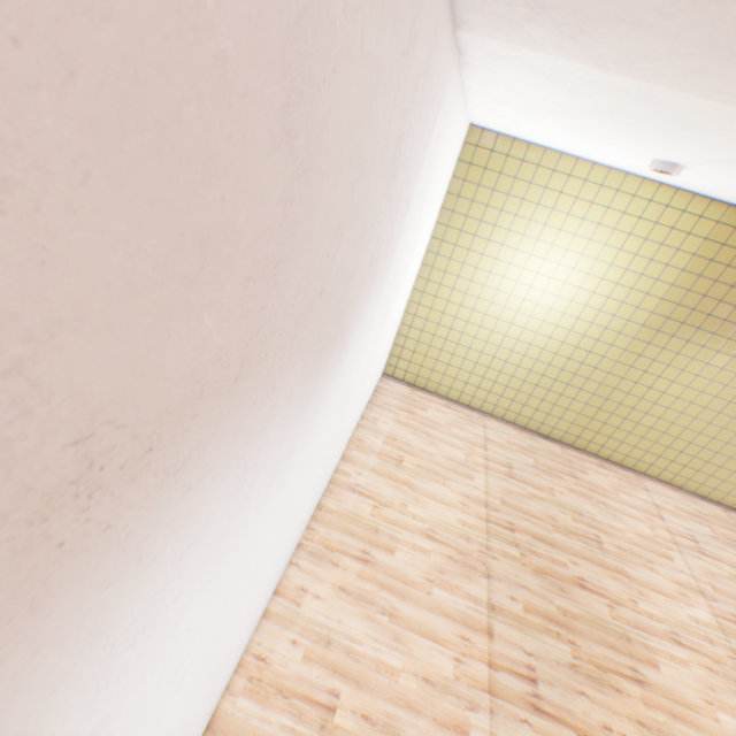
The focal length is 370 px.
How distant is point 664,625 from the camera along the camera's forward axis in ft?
14.3

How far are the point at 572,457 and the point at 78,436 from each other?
25.3 ft

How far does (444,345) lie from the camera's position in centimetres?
690

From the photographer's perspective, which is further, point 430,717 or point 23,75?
point 430,717

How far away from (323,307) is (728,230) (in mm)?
6477

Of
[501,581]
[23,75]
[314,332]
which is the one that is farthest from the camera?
[501,581]

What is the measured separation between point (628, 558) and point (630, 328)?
136 inches

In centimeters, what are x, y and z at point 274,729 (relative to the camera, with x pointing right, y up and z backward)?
(-70, -269, -273)

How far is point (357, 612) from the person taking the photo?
357 centimetres

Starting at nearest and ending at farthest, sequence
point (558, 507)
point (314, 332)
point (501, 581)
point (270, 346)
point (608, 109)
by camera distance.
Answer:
1. point (270, 346)
2. point (314, 332)
3. point (608, 109)
4. point (501, 581)
5. point (558, 507)

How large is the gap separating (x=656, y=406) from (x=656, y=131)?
5.27m

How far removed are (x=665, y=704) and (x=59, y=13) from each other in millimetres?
5865

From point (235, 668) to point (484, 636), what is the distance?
7.81 ft

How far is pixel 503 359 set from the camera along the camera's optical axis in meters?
6.73

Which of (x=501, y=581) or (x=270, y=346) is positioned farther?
(x=501, y=581)

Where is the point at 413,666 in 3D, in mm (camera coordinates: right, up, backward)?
(409, -2689, -3316)

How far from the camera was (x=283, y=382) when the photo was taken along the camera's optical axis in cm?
140

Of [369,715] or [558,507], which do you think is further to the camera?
[558,507]

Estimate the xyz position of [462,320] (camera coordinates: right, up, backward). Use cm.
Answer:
(170, 86, -660)

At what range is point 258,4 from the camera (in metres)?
0.57

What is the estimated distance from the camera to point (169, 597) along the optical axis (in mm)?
1104

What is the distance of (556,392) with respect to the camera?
22.1 feet

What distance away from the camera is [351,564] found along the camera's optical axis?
3.96 m
